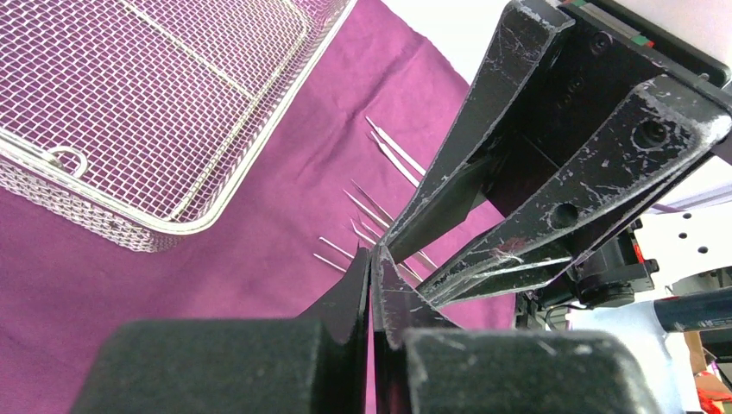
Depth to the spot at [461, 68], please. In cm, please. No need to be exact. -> Estimated at 64 cm.
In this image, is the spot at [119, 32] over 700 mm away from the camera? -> no
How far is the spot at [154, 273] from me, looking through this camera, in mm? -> Looks like 238 mm.
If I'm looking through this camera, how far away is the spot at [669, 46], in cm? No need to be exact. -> That's 11 cm.
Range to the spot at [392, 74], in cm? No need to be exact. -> It's roughly 49 cm from the lens.
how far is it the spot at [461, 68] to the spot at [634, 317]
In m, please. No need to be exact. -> My estimate is 0.56 m.
